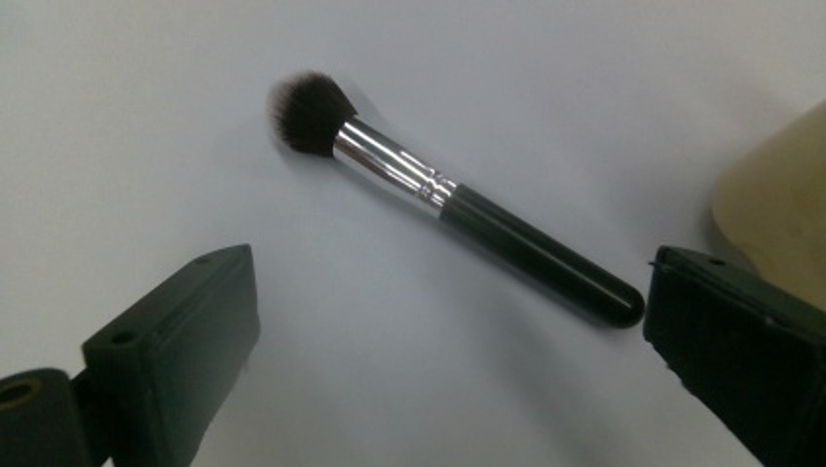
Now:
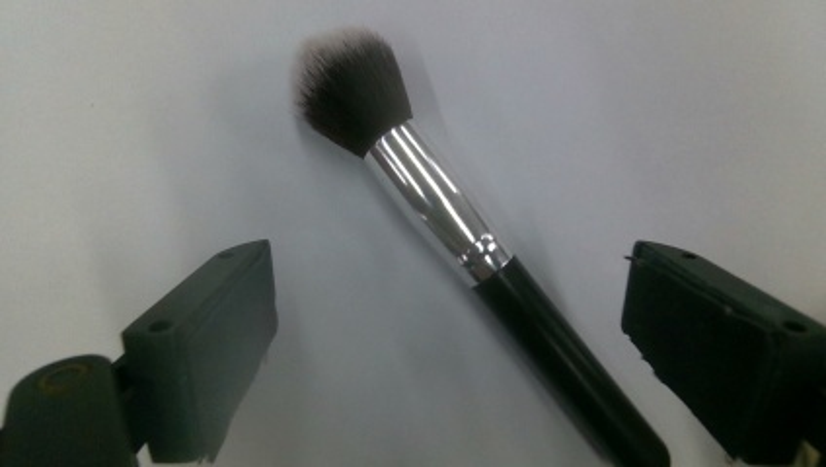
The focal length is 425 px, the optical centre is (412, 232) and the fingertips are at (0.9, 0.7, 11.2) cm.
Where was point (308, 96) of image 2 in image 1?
[281, 118]
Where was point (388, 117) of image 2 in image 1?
[340, 115]
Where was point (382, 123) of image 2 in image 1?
[337, 120]
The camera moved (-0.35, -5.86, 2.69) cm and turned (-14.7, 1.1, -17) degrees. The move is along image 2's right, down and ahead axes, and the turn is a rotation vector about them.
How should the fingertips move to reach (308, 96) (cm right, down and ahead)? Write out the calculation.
In image 1: (281, 118)
Lens distortion: small
Corrected for the turn = (281, 118) rotated by (14.7, -1.1, 17) degrees = (317, -51)
Disparity in y = -51 - 96 = -147 px
Pixels from centre = -51 - 232 = -283 px
Depth = (focal length · move down - pixels from centre · move ahead) / disparity = (425 · (-5.86) - (-283) · 2.69) / (-147) = (-2490.5 - (-761.27)) / (-147) = -1729.23 / (-147) = 11.8 cm
Right of the camera = (x - centre x) · depth / focal length = (308 - 412) · 11.8 / 425 = -2.9 cm
Down from the camera = (y - centre y) · depth / focal length = (96 - 232) · 11.8 / 425 = -3.8 cm
Offset = (right, down, depth) - fingertips = (-2.9, -3.8, 11.8) - (0.9, 0.7, 11.2) = (-3.8, -4.5, 0.6) cm
Would the fingertips close on that exact spot? no
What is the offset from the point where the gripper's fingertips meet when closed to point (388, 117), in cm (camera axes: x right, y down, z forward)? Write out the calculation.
In image 1: (340, 115)
Lens distortion: small
Corrected for the turn = (340, 115) rotated by (14.7, -1.1, 17) degrees = (382, -33)
Disparity in y = -33 - 117 = -150 px
Pixels from centre = -33 - 232 = -265 px
Depth = (focal length · move down - pixels from centre · move ahead) / disparity = (425 · (-5.86) - (-265) · 2.69) / (-150) = (-2490.5 - (-712.85)) / (-150) = -1777.65 / (-150) = 11.9 cm
Right of the camera = (x - centre x) · depth / focal length = (388 - 412) · 11.9 / 425 = -0.7 cm
Down from the camera = (y - centre y) · depth / focal length = (117 - 232) · 11.9 / 425 = -3.2 cm
Offset = (right, down, depth) - fingertips = (-0.7, -3.2, 11.9) - (0.9, 0.7, 11.2) = (-1.6, -3.9, 0.7) cm
Would the fingertips close on that exact spot? no
